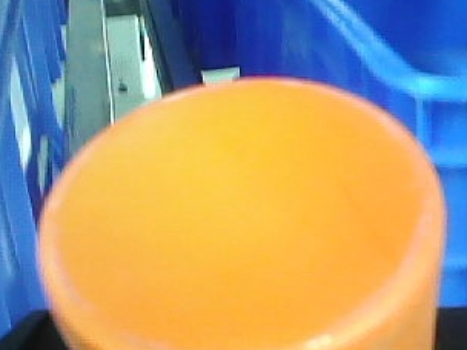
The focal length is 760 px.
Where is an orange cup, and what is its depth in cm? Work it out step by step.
Location: (240, 223)
Opposite edges: (51, 310), (435, 310)
Size in pixels = 435 - 51 = 384 px
Actual size ~ 4.1 cm
Distance from the camera = focal length * actual size / size in pixels = 760 * 4.1 / 384 = 8.1 cm
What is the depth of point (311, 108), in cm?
9.5
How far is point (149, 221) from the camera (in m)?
0.084
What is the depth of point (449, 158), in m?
0.273
